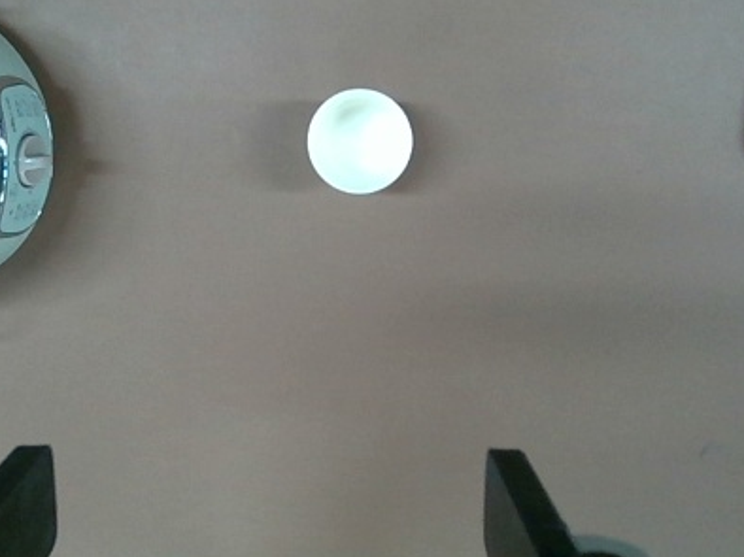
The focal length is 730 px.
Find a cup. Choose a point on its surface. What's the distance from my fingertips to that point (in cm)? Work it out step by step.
Where the fingertips would meet: at (269, 488), depth ≈ 16.4 cm
Cup: at (361, 138), depth ≈ 54.5 cm
Ahead = object depth - fingertip depth = 54.5 - 16.4 = 38.1 cm
Right of the fingertips ≈ 4.4 cm
Down from the fingertips ≈ -11.7 cm
Straight-line distance = sqrt(ahead^2 + right^2 + down^2) = sqrt(38.1^2 + 4.4^2 + (-11.7)^2) = 40.1 cm
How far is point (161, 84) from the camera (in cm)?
62.4
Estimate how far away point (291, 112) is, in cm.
62.2
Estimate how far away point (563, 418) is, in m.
0.648
